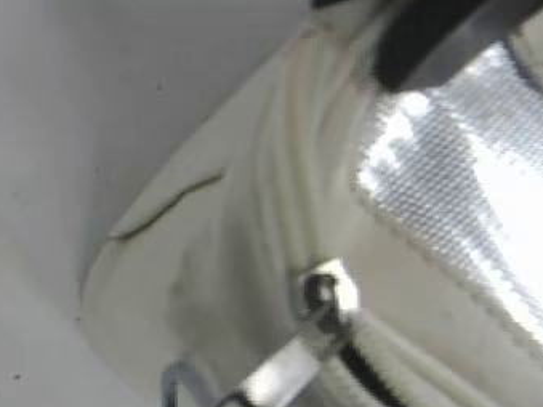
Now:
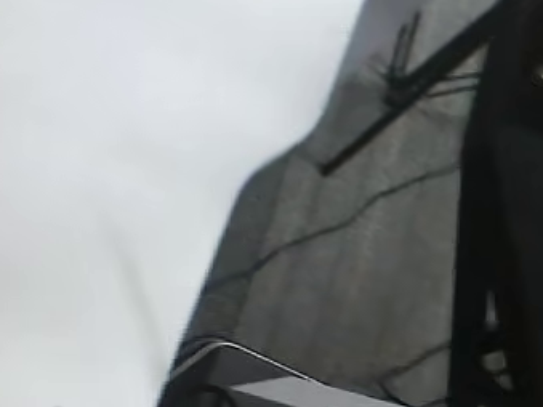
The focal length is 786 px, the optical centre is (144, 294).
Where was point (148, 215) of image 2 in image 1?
out of view
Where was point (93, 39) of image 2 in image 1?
out of view
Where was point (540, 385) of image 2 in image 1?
out of view
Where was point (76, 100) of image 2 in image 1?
out of view
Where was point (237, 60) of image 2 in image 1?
out of view
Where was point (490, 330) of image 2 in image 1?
out of view
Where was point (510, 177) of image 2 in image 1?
out of view
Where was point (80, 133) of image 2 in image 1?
out of view
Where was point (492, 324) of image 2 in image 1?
out of view
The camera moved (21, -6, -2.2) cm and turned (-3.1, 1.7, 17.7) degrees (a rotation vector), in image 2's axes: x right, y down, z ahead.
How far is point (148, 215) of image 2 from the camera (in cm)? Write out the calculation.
Match in image 1: out of view, so can't triangulate
Depth by eye ≈ 34.3 cm
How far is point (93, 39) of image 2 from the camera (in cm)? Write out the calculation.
Match in image 1: out of view, so can't triangulate
Depth by eye ≈ 35.3 cm
